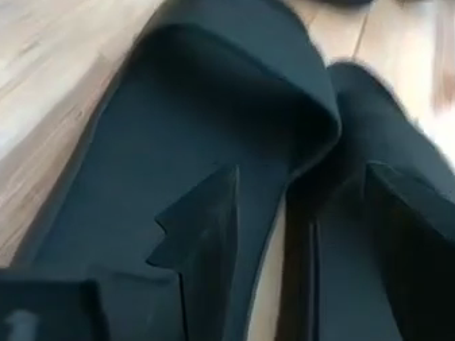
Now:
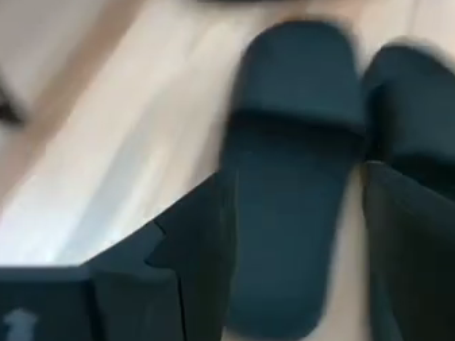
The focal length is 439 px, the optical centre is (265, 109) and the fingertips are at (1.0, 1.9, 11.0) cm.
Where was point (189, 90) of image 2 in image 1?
[80, 7]
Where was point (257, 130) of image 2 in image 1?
[169, 82]
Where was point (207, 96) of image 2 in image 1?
[103, 25]
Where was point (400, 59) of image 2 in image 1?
[359, 77]
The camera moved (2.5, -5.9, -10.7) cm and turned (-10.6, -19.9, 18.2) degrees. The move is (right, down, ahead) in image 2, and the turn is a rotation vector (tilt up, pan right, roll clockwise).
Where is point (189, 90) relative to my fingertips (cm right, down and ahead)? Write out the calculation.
Match in image 1: (80, 7)
Lens distortion: small
With the camera's turn undone = (80, 7) rotated by (10.6, 19.9, -18.2) degrees = (202, -31)
Disparity in y = -31 − 90 = -121 px
Pixels from centre = -31 − 109 = -140 px
Depth = (focal length × move down − pixels from centre × move ahead) / disparity = (439 × (-5.9) − (-140) × (-10.7)) / (-121) = (-2590.1 − 1498) / (-121) = -4088.1 / (-121) = 33.8 cm
Right of the camera = (x − centre x) × depth / focal length = (189 − 265) × 33.8 / 439 = -5.9 cm
Down from the camera = (y − centre y) × depth / focal length = (90 − 109) × 33.8 / 439 = -1.5 cm
Offset = (right, down, depth) − fingertips = (-5.9, -1.5, 33.8) − (1.0, 1.9, 11.0) = (-6.9, -3.4, 22.8) cm
Between the fingers? no
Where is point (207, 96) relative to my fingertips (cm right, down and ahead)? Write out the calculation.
Match in image 1: (103, 25)
Lens distortion: small
With the camera's turn undone = (103, 25) rotated by (10.6, 19.9, -18.2) degrees = (227, -22)
Disparity in y = -22 − 96 = -118 px
Pixels from centre = -22 − 109 = -131 px
Depth = (focal length × move down − pixels from centre × move ahead) / disparity = (439 × (-5.9) − (-131) × (-10.7)) / (-118) = (-2590.1 − 1401.7) / (-118) = -3991.8 / (-118) = 33.8 cm
Right of the camera = (x − centre x) × depth / focal length = (207 − 265) × 33.8 / 439 = -4.5 cm
Down from the camera = (y − centre y) × depth / focal length = (96 − 109) × 33.8 / 439 = -1.0 cm
Offset = (right, down, depth) − fingertips = (-4.5, -1.0, 33.8) − (1.0, 1.9, 11.0) = (-5.5, -2.9, 22.8) cm
Between the fingers? no
